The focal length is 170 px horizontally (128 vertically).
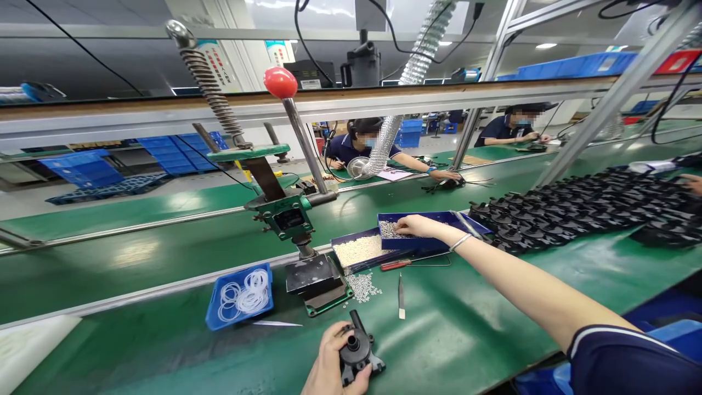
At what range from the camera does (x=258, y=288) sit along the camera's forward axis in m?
0.424

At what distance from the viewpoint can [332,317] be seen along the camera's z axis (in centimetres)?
37.6

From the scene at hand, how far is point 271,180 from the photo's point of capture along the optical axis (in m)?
0.206

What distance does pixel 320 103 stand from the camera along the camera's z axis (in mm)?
294

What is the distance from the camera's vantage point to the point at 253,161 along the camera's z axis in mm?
184

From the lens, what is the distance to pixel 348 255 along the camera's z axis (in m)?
0.504

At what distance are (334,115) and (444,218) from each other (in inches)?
18.37

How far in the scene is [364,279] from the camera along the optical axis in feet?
1.460

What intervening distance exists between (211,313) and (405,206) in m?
0.803

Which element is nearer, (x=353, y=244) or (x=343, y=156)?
(x=353, y=244)

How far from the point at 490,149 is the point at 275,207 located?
6.778 feet

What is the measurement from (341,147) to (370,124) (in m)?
0.340

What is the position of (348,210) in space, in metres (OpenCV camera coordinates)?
(-0.030, 0.069, 0.987)

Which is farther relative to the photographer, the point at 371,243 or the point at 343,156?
the point at 343,156

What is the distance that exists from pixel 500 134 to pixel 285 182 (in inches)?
80.64

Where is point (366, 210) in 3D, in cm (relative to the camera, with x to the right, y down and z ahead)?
(6.6, 7.1, 94.0)

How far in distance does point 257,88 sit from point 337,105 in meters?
3.464

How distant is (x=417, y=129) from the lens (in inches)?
163.71

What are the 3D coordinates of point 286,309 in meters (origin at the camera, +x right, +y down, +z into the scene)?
(-0.156, 0.329, 0.396)

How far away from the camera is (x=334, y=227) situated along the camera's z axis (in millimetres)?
1055
